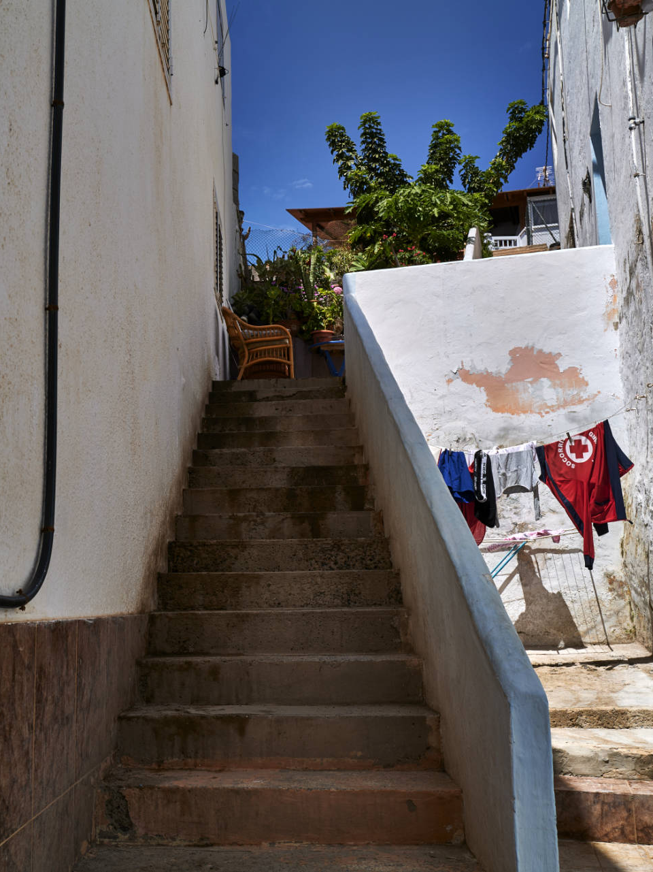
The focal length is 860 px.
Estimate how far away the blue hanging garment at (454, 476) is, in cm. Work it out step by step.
Endpoints: (447, 449), (464, 502)
Physical span ≈ 41.5 cm
Apparent span = √((464 − 447)² + (502 − 449)²) = 56 px
Distance from the camera = focal length × physical span / apparent span = 860 × 41.5 / 56 = 637.3 cm
